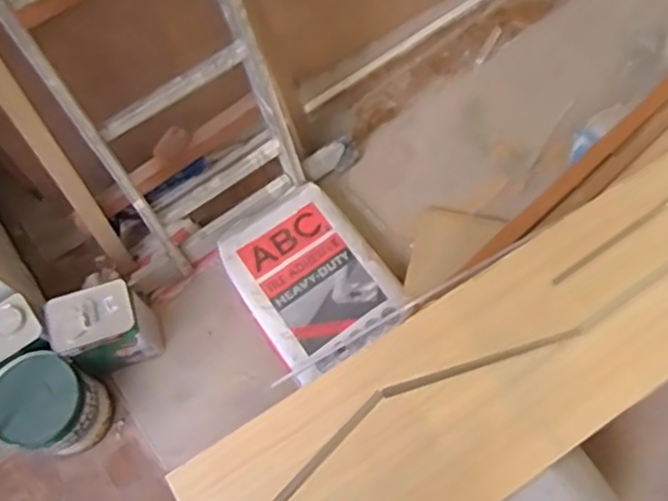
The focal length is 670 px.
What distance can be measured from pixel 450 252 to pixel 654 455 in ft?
1.889

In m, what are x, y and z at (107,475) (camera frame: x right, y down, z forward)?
(-0.462, 0.460, 1.398)

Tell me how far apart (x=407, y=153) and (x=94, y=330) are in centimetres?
82.9

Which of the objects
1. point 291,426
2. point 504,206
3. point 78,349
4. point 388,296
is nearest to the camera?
point 291,426

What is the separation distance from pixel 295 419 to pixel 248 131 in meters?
0.746

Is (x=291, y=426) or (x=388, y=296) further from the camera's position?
(x=388, y=296)

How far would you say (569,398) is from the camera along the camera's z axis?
1.141 meters

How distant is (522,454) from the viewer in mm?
1116

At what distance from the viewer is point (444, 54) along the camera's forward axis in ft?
5.730

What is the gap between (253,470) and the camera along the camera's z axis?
1140 mm

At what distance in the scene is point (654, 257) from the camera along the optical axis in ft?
4.040

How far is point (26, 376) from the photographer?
122.6 centimetres

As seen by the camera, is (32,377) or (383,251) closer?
(32,377)

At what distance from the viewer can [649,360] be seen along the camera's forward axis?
3.790 feet

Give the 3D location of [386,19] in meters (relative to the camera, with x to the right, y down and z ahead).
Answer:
(0.135, -0.597, 1.740)

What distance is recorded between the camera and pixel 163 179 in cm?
148.5

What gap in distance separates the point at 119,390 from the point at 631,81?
1.416m

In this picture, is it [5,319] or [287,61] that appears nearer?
[5,319]

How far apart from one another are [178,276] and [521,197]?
79.8cm

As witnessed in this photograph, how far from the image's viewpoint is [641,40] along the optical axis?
1728 millimetres

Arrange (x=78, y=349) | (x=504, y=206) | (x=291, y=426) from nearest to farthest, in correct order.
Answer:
(x=291, y=426)
(x=78, y=349)
(x=504, y=206)

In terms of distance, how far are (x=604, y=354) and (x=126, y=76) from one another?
3.664 feet

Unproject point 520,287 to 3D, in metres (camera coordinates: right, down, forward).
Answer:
(0.350, 0.070, 1.257)
